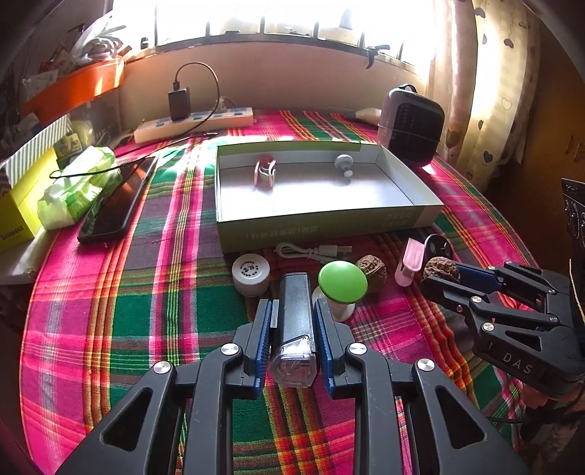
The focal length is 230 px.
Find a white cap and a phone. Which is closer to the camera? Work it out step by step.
White cap: pixel (251, 269), depth: about 15.7 cm
Phone: pixel (108, 218), depth: about 19.4 cm
Comparison: 15.7 < 19.4
Closer: white cap
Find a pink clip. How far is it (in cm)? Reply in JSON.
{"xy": [413, 253], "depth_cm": 17.8}
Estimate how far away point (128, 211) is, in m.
0.199
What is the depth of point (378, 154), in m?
0.313
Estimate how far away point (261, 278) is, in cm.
15.2
